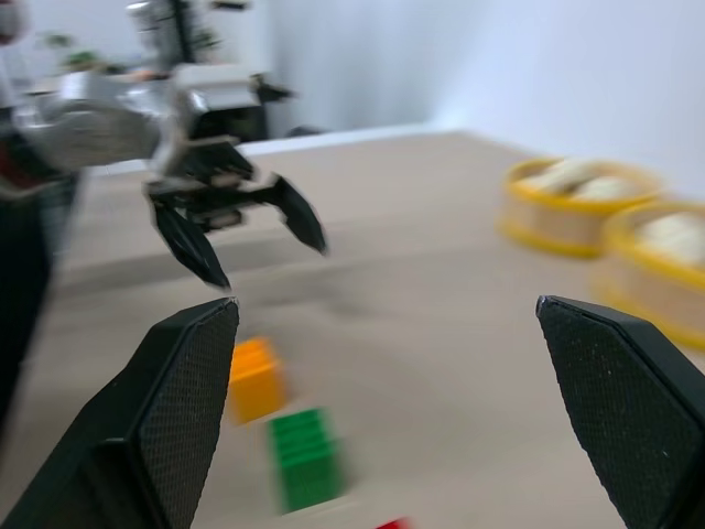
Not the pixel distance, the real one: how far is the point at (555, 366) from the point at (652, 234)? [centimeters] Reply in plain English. The direct distance between the point at (555, 366) and the point at (652, 234) works out to 36.1 cm.
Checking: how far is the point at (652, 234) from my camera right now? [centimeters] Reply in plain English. From the look of it, the point at (652, 234) is 37.6 cm from the camera.
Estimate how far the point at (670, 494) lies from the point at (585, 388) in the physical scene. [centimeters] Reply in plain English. A straight line from the point at (585, 388) to the point at (670, 494) would be 2.2 cm long.
